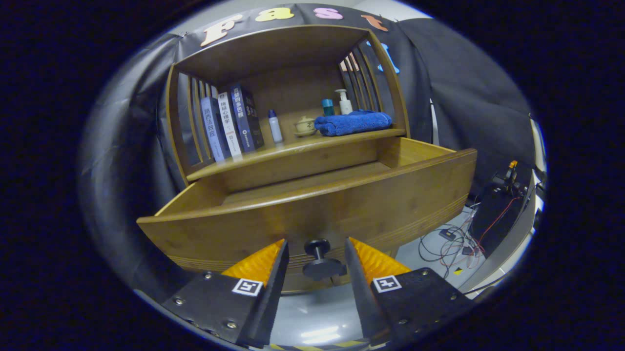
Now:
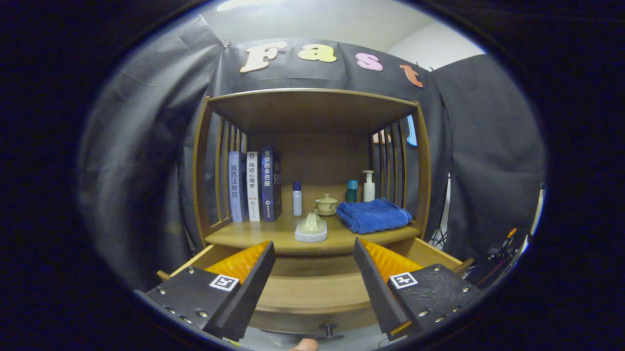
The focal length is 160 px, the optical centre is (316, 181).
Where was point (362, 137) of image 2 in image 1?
[330, 66]
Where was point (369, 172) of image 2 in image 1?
[342, 91]
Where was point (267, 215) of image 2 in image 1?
[247, 144]
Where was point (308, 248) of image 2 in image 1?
[285, 151]
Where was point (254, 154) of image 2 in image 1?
[224, 94]
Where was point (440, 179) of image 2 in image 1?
[421, 103]
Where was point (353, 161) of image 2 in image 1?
[325, 86]
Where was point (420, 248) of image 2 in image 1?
[407, 144]
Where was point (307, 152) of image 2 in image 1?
[277, 86]
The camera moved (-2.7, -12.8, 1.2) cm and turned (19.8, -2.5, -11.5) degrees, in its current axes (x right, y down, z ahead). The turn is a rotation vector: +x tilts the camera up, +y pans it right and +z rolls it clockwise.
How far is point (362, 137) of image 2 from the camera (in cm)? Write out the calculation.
Match in image 1: (330, 66)
Lens distortion: too large to triangulate
Estimated depth ≈ 66.8 cm
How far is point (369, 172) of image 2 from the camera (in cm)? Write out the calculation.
Match in image 1: (342, 91)
Lens distortion: too large to triangulate
Estimated depth ≈ 59.0 cm
